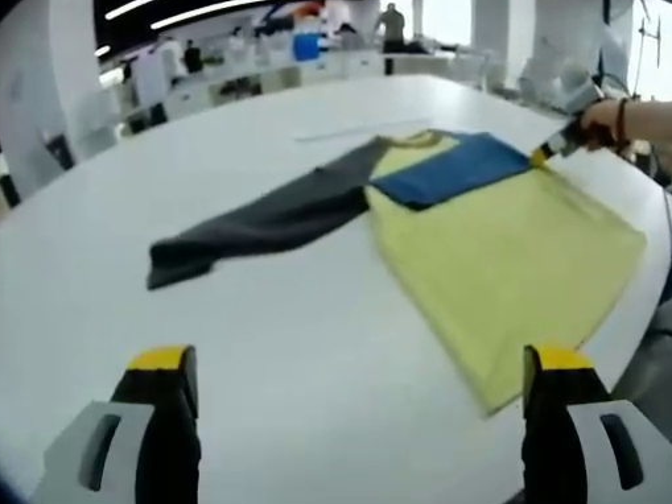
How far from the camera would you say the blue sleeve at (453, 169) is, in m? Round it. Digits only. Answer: 0.37
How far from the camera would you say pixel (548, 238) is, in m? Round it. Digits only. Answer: 0.26
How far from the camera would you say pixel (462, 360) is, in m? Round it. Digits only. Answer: 0.18
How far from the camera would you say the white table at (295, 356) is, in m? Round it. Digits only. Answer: 0.20
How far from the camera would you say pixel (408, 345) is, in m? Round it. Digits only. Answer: 0.20
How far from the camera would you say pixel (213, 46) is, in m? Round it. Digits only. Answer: 4.53
